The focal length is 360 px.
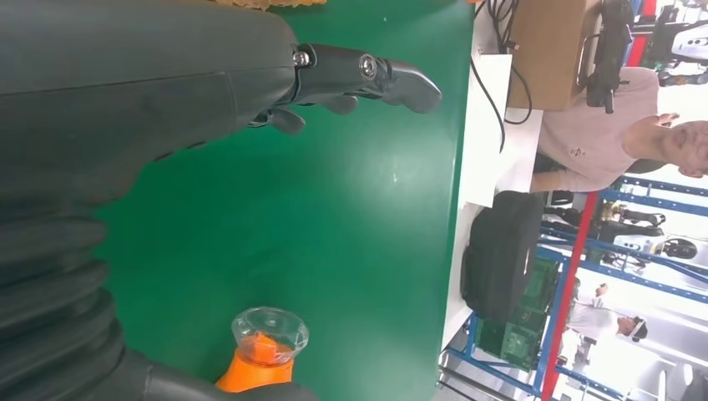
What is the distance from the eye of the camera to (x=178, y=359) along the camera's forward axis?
0.265 m
